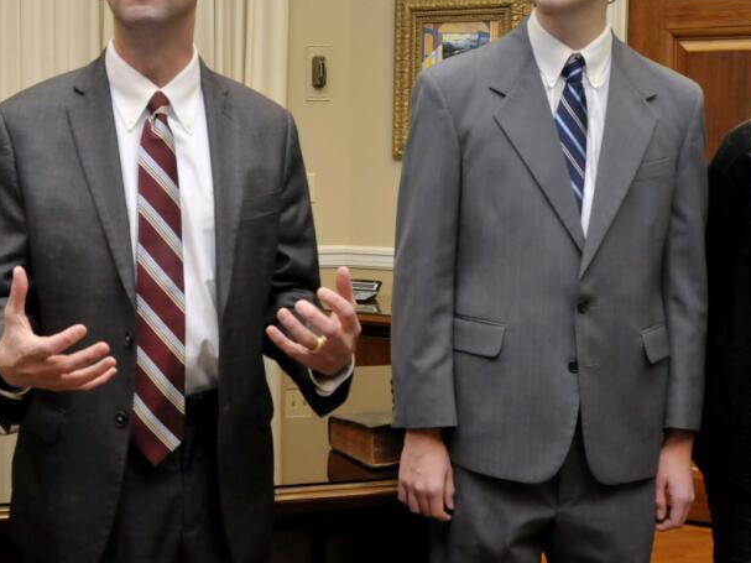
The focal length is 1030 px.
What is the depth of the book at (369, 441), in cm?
193.0
